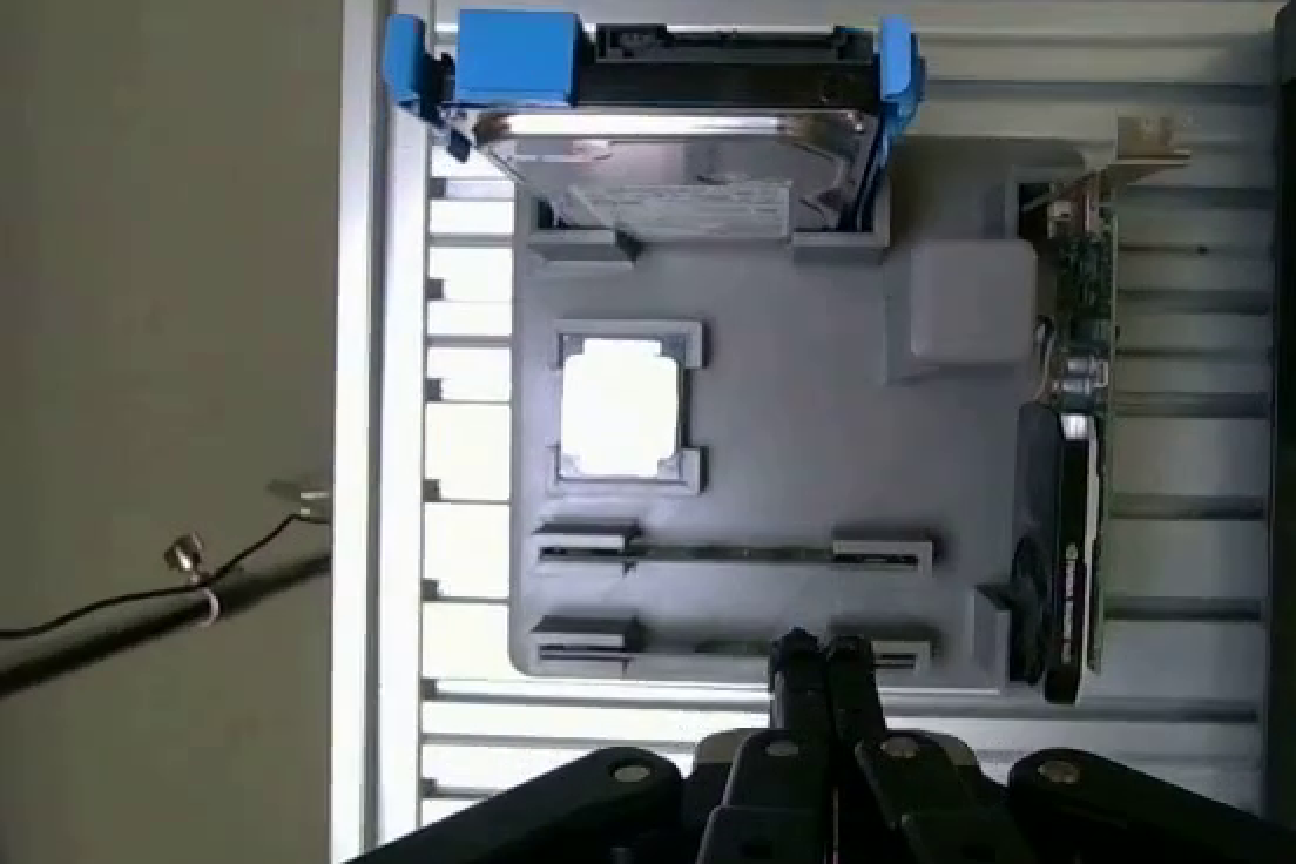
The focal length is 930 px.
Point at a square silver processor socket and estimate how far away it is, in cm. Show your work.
Position in the image: (623, 426)
Opposite edges: (626, 322), (626, 491)
Span in the image = 491 − 322 = 169 px
Actual span ≈ 6.2 cm
Depth = focal length × actual span / span in the image = 930 × 6.2 / 169 = 34.1 cm
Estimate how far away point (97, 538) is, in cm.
129.3
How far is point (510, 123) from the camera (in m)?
0.21
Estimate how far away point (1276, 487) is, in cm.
33.5
